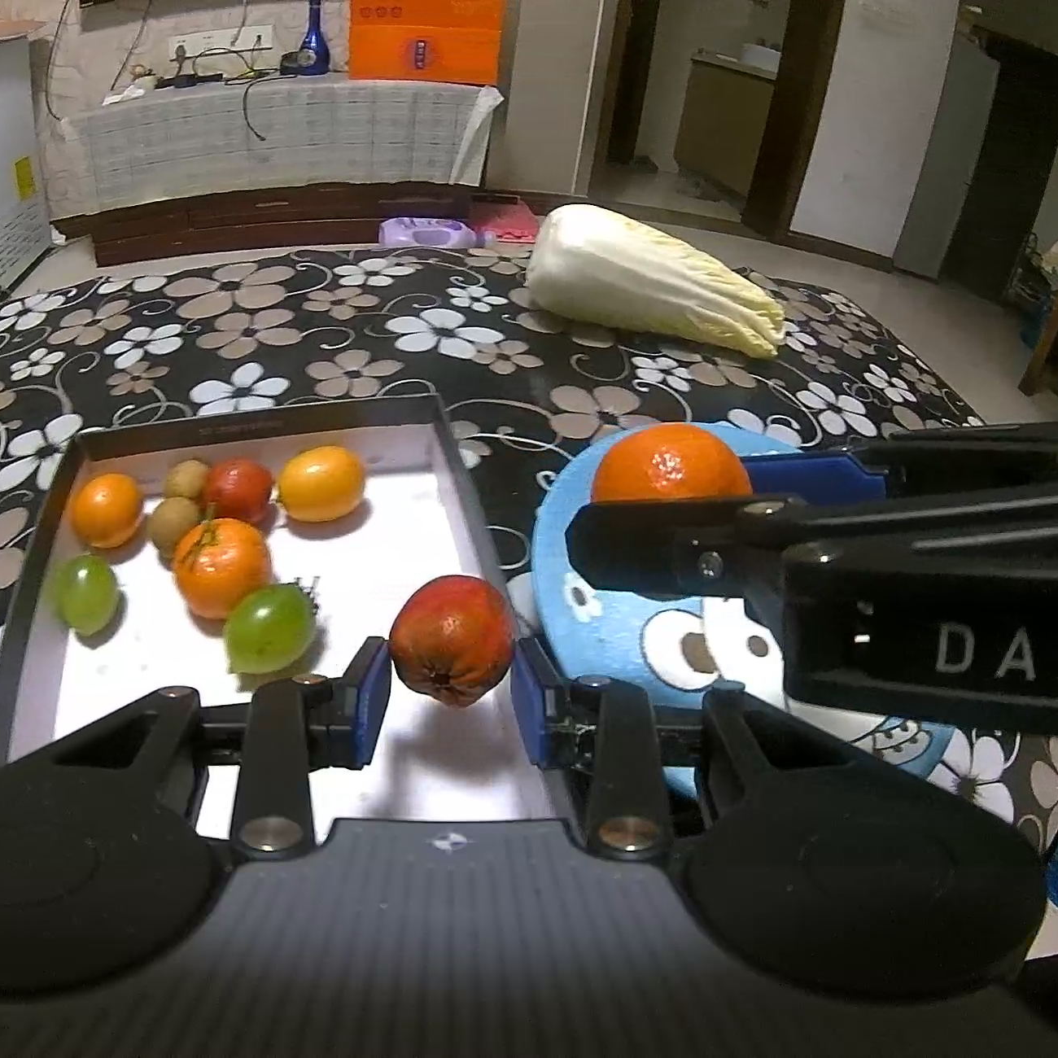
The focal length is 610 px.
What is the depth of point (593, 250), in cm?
37.1
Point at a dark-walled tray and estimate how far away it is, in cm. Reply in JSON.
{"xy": [259, 424], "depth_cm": 25.7}
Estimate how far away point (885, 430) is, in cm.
37.7
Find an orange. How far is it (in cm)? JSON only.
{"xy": [671, 461], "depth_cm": 12.6}
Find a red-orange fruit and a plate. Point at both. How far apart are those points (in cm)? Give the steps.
Red-orange fruit: at (451, 640), depth ≈ 14.4 cm
Plate: at (616, 642), depth ≈ 22.7 cm
Gap in the image plane ≈ 6.7 cm
Depth gap = 22.7 - 14.4 = 8.3 cm
Distance = √(gap in the image plane² + depth gap²) = √(6.7² + 8.3²) = 10.7 cm
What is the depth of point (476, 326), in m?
0.410
